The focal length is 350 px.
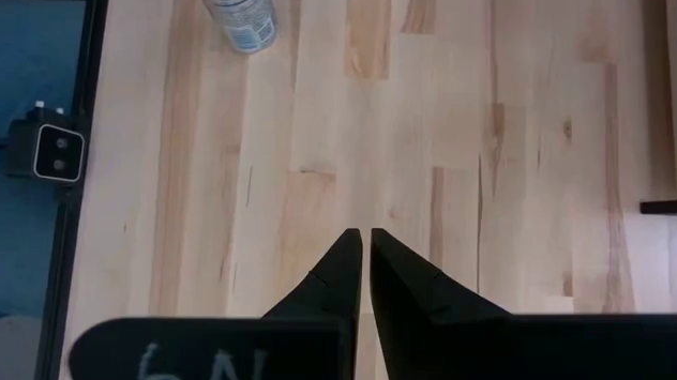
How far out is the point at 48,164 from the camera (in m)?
0.276

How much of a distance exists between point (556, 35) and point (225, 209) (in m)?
0.356

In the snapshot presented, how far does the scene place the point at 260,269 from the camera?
0.312 metres

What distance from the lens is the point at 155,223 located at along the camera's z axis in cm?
31.4

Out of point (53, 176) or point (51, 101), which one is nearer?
point (53, 176)

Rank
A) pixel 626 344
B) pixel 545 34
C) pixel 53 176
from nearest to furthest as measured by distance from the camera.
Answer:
pixel 626 344, pixel 53 176, pixel 545 34

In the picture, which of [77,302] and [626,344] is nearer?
[626,344]

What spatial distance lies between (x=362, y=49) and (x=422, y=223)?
0.173 meters

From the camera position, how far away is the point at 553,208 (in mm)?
320

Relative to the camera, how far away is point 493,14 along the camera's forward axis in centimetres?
33.5

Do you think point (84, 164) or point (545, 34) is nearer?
point (84, 164)

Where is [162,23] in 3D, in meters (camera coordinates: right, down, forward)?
(-0.170, -0.161, 0.330)

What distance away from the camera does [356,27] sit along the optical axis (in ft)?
1.090

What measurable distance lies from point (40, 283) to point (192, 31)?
10.59 inches

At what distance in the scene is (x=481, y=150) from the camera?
324 mm

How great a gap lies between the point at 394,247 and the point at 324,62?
27.7cm

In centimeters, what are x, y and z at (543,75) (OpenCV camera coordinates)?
(19.7, -11.0, 33.0)

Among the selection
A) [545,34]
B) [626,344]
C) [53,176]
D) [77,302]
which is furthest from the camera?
[545,34]

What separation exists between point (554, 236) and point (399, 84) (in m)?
0.200

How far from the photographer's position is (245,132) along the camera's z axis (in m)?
0.322

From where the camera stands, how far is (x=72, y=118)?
1.011 ft

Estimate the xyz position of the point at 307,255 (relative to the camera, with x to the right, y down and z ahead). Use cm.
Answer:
(-2.7, 5.9, 31.4)

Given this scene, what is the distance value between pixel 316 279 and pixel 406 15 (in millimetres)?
330
